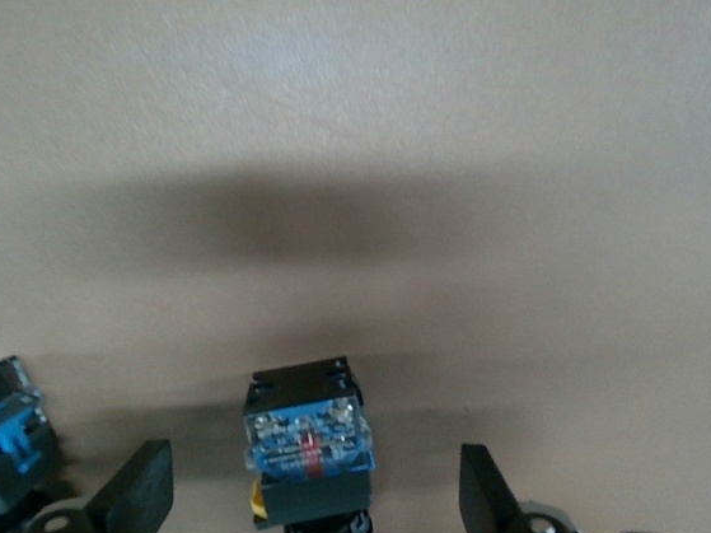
Under 0.01 meters from my fingertips to the red button at (312, 459)? No.
